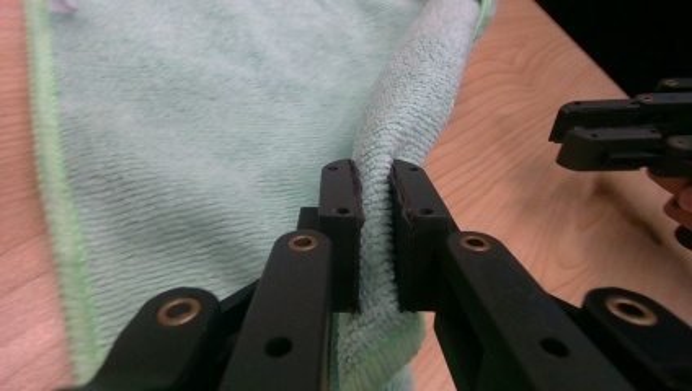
Q: Depth reading at the spot at 299,134? Reply in plain English.
A: Approximately 159 mm.
Q: i need the depth for the cloth @ 203,139
Reply in plain English.
A: Estimated at 137 mm.
Q: please estimate depth for the spot at 183,210
Reply in plain English.
A: I'd estimate 114 mm.
Q: What's the camera's distance to the spot at 346,272? Reply in plain English.
A: Somewhere near 83 mm.
